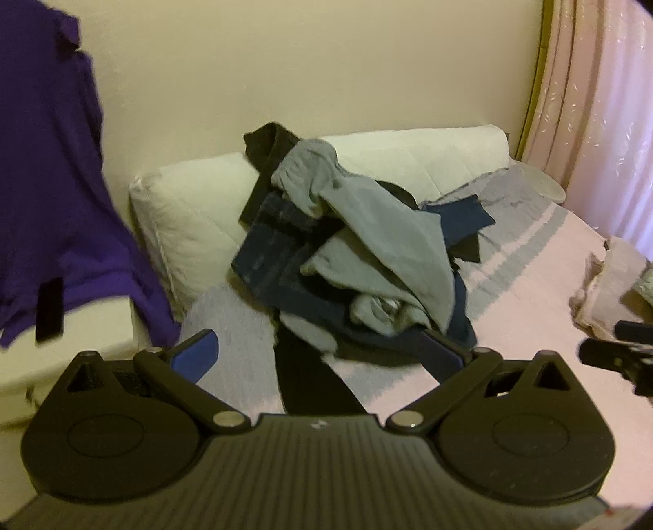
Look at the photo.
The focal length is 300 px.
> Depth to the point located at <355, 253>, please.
21.3 inches
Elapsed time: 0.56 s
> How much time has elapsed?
The elapsed time is 0.56 s.
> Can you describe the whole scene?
A heap of grey, navy and black clothing lies on a bed with a long white pillow and a pale striped cover. A purple garment hangs at the left, and a pink curtain hangs at the right. The dark gripper fills the bottom of the view, and part of another dark device shows at the right edge.
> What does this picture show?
It shows a gripper camera's view of a rumpled pile of dark and grey clothes on a bed.
